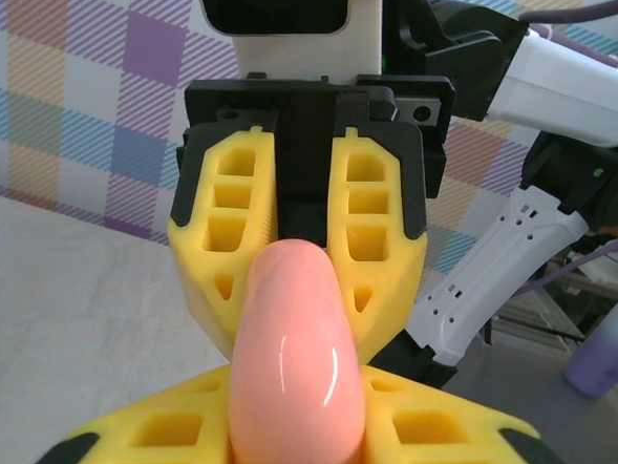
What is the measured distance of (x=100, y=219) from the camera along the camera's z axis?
0.747 metres

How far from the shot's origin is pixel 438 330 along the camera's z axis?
1.384ft

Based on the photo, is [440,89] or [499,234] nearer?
[440,89]

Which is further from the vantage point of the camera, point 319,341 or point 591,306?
point 591,306

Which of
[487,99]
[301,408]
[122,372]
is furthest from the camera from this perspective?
[122,372]

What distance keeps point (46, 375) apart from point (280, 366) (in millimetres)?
474

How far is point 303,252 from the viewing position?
0.084m

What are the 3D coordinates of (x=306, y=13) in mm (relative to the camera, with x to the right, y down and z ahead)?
(-1, -61, 114)

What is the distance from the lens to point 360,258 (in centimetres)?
11.0

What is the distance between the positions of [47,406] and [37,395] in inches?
0.75

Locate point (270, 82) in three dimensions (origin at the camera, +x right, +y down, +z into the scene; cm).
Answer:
(-1.3, -5.0, 13.7)

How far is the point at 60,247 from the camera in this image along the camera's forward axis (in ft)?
1.989

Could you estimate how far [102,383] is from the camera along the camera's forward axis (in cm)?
43.9

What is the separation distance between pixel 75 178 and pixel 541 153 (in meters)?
0.712

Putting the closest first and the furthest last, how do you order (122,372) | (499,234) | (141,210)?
(499,234) < (122,372) < (141,210)

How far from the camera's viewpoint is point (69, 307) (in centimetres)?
51.4

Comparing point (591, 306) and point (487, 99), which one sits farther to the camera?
point (591, 306)

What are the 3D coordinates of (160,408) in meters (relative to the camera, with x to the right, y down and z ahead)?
(-0.025, 0.029, 0.067)

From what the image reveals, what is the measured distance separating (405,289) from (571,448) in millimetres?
678

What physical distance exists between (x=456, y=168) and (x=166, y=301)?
51.3 centimetres

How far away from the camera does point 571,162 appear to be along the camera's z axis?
384 millimetres

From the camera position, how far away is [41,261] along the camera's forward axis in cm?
56.7

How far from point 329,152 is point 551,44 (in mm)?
208
